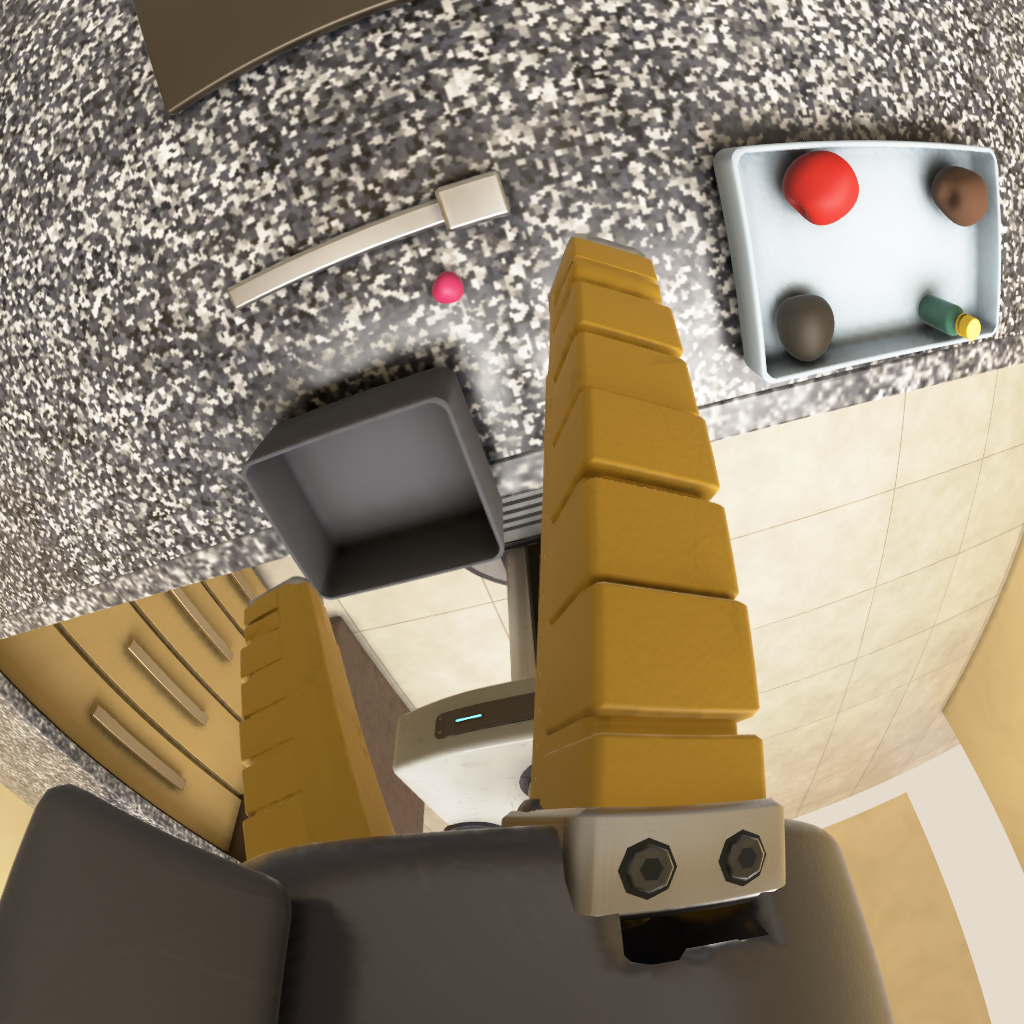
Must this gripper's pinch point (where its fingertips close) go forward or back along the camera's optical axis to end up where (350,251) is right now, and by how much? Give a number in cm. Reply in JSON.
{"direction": "forward", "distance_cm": 11.7}

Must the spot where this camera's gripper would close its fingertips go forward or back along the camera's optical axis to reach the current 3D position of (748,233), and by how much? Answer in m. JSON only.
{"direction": "forward", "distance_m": 0.091}

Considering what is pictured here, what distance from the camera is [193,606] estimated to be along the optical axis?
1.18 metres

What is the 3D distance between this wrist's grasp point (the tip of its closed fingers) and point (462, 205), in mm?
195

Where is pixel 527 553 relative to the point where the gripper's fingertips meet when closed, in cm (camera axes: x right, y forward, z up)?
(3.5, 103.5, -8.6)

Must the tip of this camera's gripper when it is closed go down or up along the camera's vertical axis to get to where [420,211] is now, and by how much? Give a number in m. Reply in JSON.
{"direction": "up", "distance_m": 0.168}

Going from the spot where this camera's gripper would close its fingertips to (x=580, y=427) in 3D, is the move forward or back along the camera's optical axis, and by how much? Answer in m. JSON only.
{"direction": "back", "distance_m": 0.083}

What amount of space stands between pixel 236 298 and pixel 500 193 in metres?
0.17

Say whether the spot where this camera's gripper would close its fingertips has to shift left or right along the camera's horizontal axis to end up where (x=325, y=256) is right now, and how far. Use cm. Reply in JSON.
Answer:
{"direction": "left", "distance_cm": 10.4}

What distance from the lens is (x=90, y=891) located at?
20mm

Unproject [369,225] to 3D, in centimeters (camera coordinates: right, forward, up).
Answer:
(-7.8, 25.1, 15.6)

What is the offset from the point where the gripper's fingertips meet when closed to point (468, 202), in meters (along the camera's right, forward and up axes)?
(-0.022, 0.098, 0.167)

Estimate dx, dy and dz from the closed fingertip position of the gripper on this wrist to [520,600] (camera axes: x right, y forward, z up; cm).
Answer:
(1.7, 92.1, -17.3)

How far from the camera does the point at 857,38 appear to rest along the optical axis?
7.04 inches

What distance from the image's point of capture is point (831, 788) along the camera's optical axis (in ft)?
9.57

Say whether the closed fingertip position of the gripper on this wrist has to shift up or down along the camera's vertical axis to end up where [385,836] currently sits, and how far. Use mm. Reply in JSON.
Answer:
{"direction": "down", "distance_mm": 21}

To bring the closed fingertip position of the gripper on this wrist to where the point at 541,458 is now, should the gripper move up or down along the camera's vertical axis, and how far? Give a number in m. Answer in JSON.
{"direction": "up", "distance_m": 0.042}

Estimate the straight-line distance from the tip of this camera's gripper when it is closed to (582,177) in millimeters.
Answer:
221
